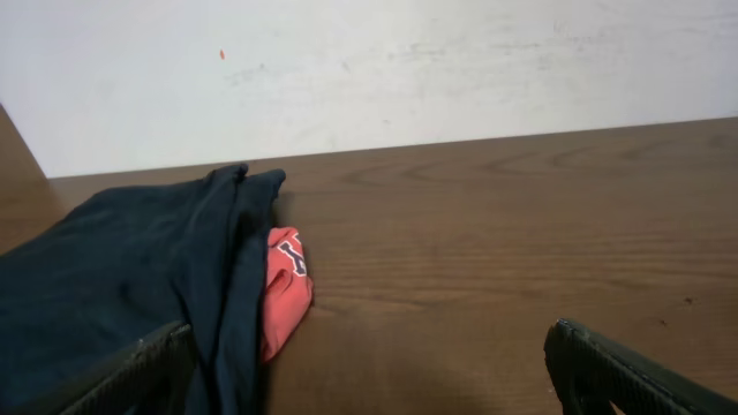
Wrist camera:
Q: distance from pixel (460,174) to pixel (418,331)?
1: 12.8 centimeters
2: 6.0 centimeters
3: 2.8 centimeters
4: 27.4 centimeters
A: 4
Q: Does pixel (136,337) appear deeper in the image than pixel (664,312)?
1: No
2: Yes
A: 1
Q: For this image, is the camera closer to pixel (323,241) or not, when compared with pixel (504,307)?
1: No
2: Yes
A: 1
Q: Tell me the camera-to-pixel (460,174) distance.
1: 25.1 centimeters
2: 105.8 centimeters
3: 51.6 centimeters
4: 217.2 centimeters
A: 3
